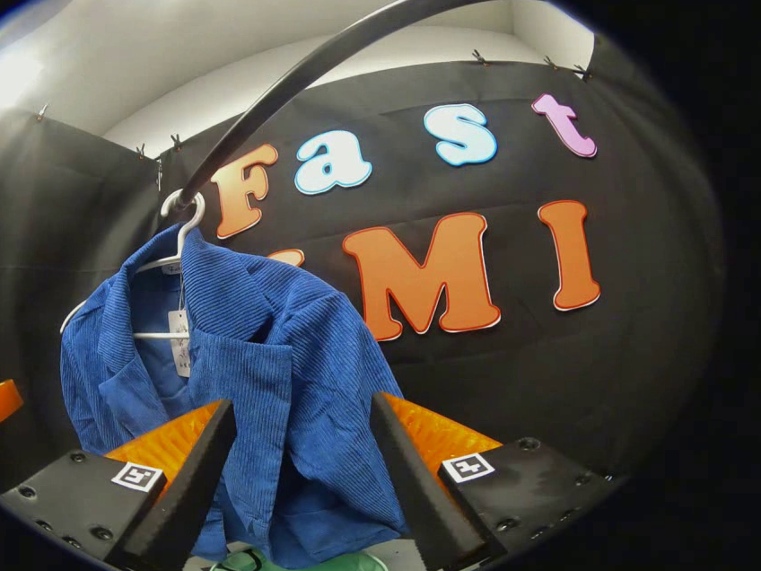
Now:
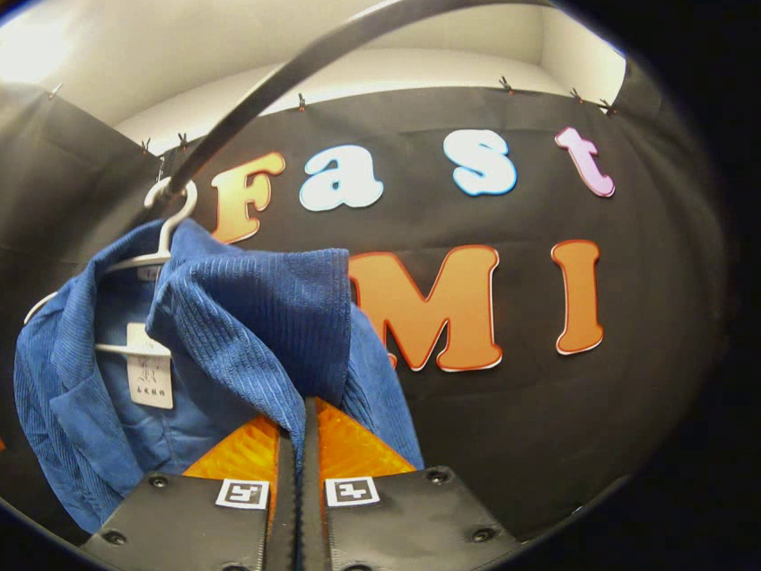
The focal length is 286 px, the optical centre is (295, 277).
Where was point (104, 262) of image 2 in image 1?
[134, 265]
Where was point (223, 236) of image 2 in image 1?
[230, 228]
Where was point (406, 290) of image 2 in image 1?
[402, 259]
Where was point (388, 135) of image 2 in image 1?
[370, 116]
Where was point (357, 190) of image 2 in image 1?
[348, 171]
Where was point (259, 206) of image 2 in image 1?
[259, 195]
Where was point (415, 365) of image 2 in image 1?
[420, 329]
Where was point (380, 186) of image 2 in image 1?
[368, 165]
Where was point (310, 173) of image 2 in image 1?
[302, 160]
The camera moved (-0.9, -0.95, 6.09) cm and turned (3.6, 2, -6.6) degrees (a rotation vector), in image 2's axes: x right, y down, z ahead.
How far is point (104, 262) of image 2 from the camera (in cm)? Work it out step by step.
In image 1: (134, 265)
Lens distortion: too large to triangulate
Depth by eye ≈ 24.8 cm
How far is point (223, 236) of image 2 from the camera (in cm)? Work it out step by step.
In image 1: (230, 228)
Lens distortion: small
With the camera's turn undone = (230, 228) rotated by (-3.6, -2, 6.6) degrees = (225, 238)
Disparity in x = 225 − 223 = 2 px, too small to triangulate
Depth by eye ≈ 85.4 cm
